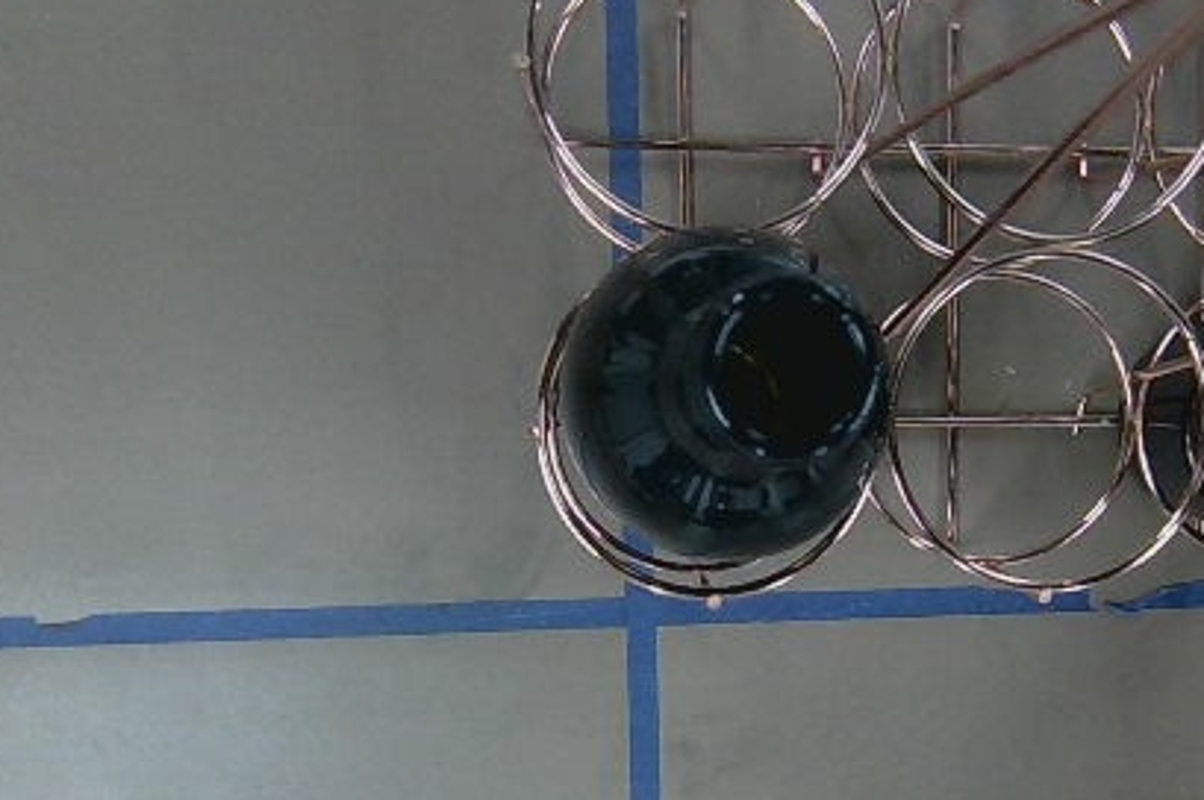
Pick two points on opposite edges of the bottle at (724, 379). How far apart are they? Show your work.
Real span: about 6.9 cm
Edge pixels: (724, 233), (724, 560)
Span in the image = 560 - 233 = 327 px
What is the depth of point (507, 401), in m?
0.438
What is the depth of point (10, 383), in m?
0.420
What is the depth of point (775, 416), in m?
0.195
